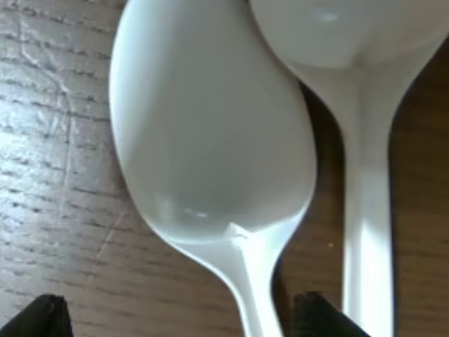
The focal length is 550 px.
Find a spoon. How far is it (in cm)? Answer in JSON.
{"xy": [207, 108], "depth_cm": 10.1}
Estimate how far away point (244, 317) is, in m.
0.129
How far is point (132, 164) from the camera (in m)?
0.109
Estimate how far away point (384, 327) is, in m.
0.130
